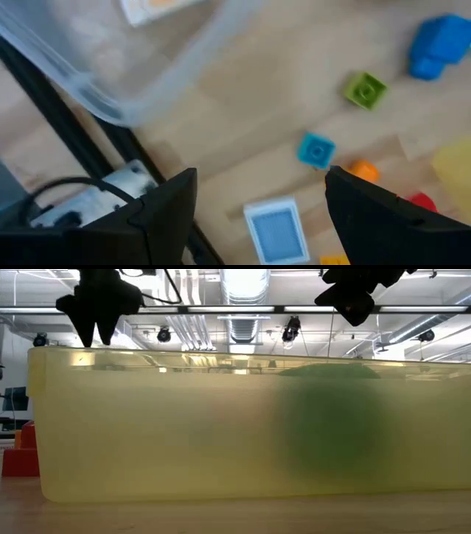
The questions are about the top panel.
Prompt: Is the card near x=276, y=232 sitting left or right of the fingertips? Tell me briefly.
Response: Right.

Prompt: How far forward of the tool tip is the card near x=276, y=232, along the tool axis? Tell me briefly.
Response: 15.1cm forward.

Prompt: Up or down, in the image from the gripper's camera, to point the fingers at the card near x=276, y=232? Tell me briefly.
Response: Down, in the camera frame.

